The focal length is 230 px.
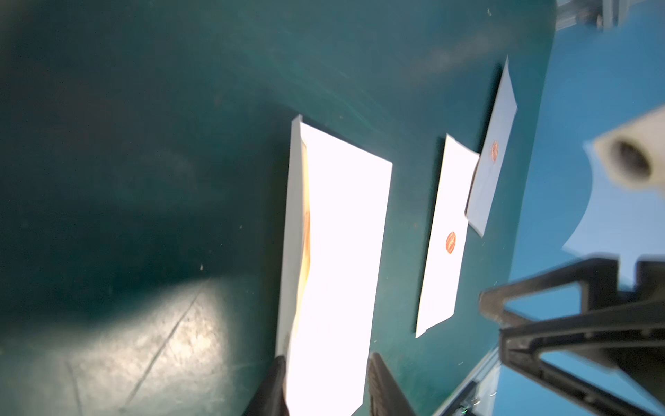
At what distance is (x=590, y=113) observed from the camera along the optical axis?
1.514 ft

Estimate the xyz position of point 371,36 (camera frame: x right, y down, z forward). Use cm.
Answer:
(3.1, -12.6, 16.9)

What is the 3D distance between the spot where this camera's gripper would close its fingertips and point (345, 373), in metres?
0.13

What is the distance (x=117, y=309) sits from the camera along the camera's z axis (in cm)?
10.0

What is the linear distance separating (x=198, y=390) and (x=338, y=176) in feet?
0.48

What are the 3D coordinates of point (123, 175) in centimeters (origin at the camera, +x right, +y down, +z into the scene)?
(-8.4, -1.8, 9.5)

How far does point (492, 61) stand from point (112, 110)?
1.334 ft

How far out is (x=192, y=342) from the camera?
0.12 m

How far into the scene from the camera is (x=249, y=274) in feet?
0.45

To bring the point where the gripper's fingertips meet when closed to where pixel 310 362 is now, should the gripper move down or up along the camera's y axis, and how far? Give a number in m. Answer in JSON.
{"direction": "down", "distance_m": 0.048}

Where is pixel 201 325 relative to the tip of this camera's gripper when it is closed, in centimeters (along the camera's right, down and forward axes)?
(-6.8, 0.1, 2.8)

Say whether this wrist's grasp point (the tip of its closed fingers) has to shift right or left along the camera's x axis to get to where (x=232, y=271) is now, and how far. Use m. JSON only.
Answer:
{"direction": "left", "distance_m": 0.054}

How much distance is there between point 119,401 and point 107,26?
0.15m

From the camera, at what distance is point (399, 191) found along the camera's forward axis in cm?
21.9

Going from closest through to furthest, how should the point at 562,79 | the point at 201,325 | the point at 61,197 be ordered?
the point at 61,197 < the point at 201,325 < the point at 562,79

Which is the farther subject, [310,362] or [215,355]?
[310,362]

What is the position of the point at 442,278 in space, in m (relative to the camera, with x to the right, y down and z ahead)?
(0.151, 0.070, 0.307)

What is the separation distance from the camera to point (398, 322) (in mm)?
252

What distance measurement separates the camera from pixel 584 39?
1.516 feet

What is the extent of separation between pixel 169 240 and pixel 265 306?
6.6 cm

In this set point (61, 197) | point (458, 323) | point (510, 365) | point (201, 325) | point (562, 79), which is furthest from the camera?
point (562, 79)

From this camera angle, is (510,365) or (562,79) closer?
(510,365)

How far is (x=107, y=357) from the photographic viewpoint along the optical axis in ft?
0.33

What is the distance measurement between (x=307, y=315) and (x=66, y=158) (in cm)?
14.1

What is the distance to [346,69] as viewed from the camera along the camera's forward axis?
0.16 meters

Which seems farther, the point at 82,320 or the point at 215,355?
the point at 215,355

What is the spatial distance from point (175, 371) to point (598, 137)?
0.73 meters
